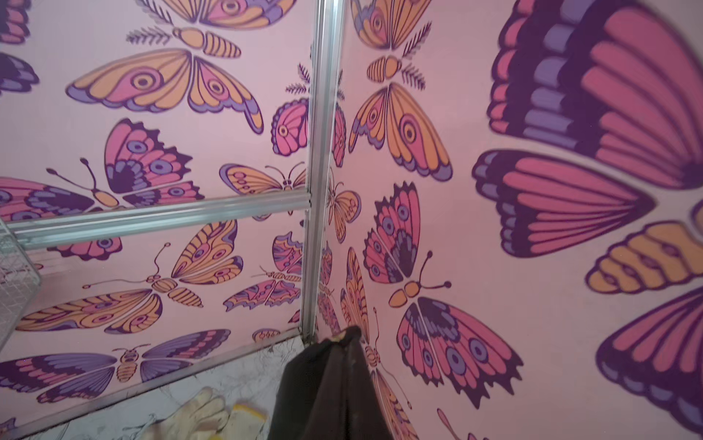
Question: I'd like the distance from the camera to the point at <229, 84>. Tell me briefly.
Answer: Maybe 37.8 cm.

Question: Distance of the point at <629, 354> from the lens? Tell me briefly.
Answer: 14.4 cm.

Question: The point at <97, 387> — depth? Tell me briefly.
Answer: Around 52.3 cm.

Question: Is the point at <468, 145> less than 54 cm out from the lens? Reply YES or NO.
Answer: YES.

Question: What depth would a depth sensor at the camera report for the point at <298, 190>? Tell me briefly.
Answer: About 50.8 cm.

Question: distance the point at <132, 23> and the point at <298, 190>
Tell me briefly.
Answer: Estimated: 31.5 cm.

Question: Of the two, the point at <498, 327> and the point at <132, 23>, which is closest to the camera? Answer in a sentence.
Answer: I'd say the point at <498, 327>.

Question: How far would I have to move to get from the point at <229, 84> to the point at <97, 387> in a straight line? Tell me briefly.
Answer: Straight line: 64.9 cm.

